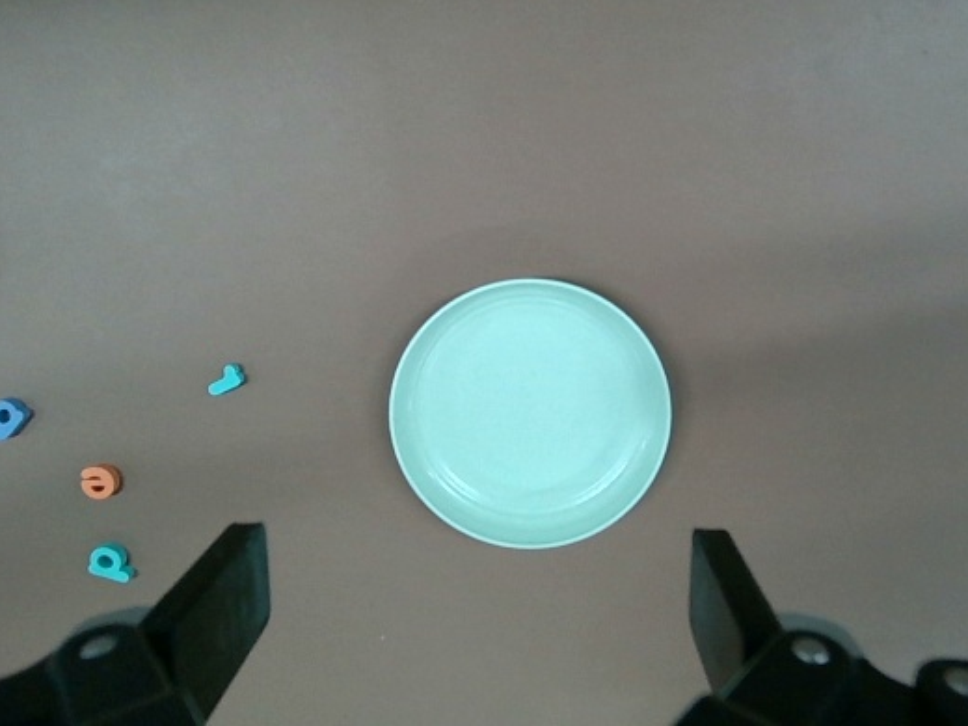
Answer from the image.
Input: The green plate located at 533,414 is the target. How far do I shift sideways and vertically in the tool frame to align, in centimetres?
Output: Move 1.4 centimetres right and 7.8 centimetres down.
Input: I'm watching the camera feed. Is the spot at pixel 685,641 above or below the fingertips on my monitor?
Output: In the picture, the spot at pixel 685,641 is below the fingertips.
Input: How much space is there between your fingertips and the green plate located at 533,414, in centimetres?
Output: 36.5 centimetres away.
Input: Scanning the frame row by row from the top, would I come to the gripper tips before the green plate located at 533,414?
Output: No.
